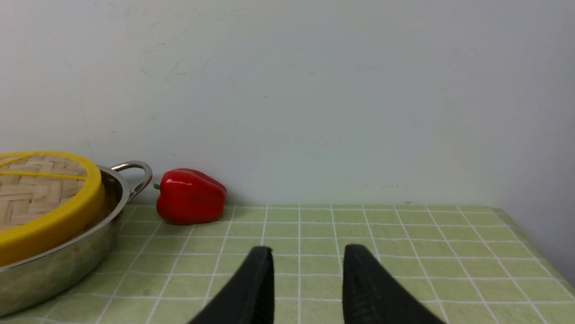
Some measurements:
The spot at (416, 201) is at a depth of 0.55 m.
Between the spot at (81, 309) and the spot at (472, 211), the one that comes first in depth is the spot at (81, 309).
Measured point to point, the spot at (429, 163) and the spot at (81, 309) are 0.42 m apart.
